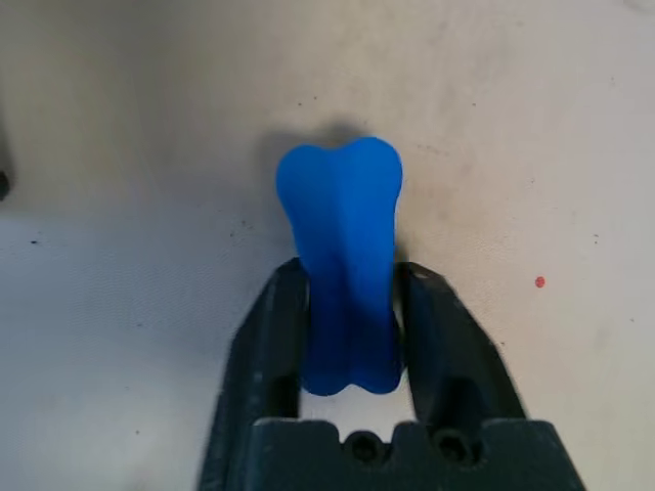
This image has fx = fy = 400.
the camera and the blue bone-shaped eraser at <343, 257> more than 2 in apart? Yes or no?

yes

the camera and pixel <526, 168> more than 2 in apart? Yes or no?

yes

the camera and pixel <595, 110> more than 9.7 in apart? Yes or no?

no

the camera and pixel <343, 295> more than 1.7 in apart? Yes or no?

yes

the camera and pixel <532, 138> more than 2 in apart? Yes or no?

yes

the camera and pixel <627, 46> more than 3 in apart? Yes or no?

yes

